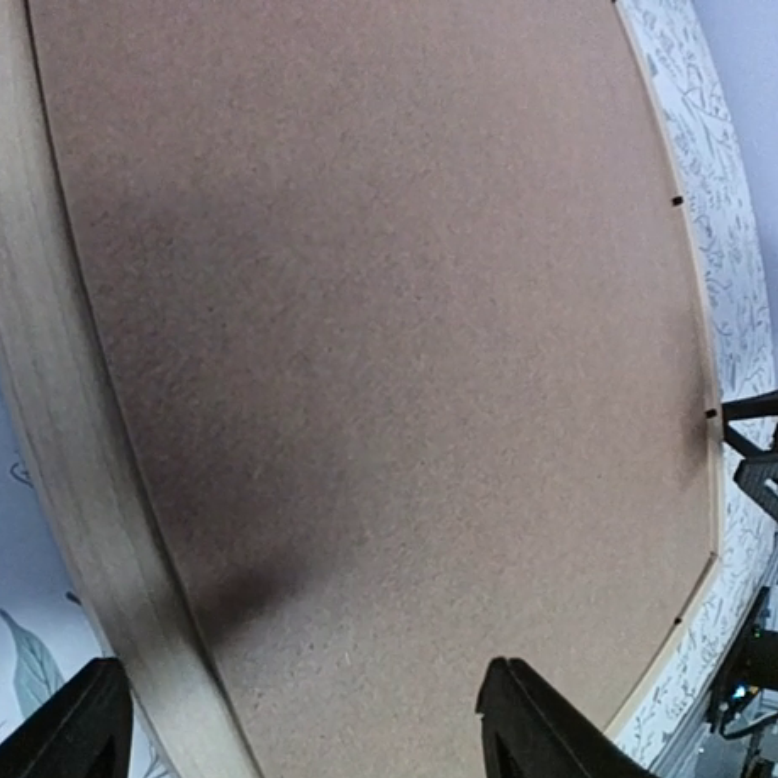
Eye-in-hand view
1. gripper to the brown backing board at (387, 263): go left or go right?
Right.
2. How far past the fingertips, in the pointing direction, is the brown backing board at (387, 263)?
Approx. 79 millimeters.
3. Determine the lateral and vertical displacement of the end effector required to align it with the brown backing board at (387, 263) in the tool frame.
20 millimeters right / 57 millimeters up.
